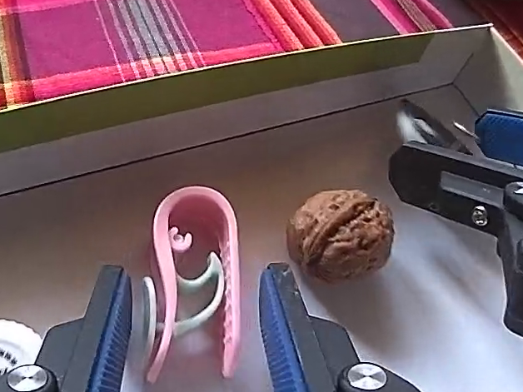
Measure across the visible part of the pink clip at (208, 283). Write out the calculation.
Physical span ≈ 1.9 cm
Endpoints: (161, 285), (239, 283)
Span in pixels = sqrt((239 - 161)^2 + (285 - 283)^2) = 78 px
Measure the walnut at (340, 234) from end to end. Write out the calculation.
Physical span ≈ 2.4 cm
Endpoints: (340, 190), (340, 280)
Span in pixels = 280 - 190 = 90 px
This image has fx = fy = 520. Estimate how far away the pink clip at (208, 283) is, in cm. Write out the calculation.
Depth = focal length * physical span / span in pixels = 520 * 1.9 / 78 = 12.7 cm
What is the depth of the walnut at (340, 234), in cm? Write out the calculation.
Depth = focal length * physical span / span in pixels = 520 * 2.4 / 90 = 13.9 cm
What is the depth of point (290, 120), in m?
0.17
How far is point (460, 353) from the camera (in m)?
0.13
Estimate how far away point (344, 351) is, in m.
0.09
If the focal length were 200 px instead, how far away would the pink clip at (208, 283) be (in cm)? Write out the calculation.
Depth = focal length * physical span / span in pixels = 200 * 1.9 / 78 = 4.9 cm
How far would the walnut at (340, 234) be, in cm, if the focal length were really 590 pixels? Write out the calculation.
Depth = focal length * physical span / span in pixels = 590 * 2.4 / 90 = 15.7 cm
